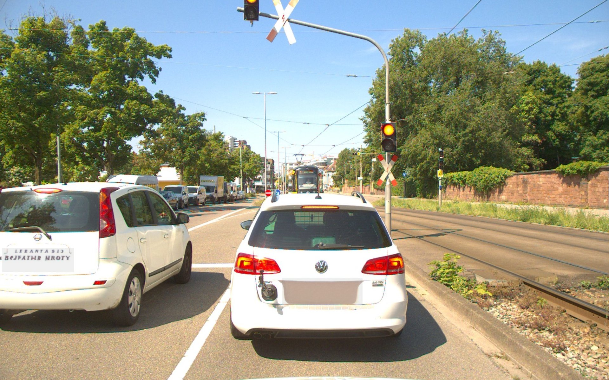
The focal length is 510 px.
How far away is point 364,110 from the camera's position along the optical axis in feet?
196

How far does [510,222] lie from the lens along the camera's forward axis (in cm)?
1943

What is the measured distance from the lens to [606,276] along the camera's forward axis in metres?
7.81

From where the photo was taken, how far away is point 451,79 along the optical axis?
53.0 metres

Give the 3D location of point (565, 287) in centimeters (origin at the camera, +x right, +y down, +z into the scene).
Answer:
(388, 146, 776)

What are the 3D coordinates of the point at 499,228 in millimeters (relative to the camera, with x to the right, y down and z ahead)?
(6256, 1303, 16879)

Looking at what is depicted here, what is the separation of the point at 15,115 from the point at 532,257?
2409cm

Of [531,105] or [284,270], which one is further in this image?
[531,105]

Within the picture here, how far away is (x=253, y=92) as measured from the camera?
48725mm

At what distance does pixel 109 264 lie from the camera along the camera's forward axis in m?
5.27

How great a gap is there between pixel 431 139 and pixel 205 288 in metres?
46.1

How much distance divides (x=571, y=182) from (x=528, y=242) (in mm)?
17702

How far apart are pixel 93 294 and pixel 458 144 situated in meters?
48.9

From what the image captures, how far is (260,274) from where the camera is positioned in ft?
14.6

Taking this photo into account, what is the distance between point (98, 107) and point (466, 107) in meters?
34.6

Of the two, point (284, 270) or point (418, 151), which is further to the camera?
point (418, 151)

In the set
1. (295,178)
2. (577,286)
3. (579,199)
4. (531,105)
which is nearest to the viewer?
(577,286)

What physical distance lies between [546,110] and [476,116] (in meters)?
30.7

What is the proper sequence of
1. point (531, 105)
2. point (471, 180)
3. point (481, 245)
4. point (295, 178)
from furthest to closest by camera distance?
point (531, 105), point (295, 178), point (471, 180), point (481, 245)

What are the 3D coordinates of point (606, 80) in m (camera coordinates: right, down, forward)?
(44.65, -15.23, 77.02)

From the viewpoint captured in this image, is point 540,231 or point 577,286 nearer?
point 577,286

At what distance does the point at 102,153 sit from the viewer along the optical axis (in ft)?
121

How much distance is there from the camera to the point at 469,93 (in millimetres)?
51032
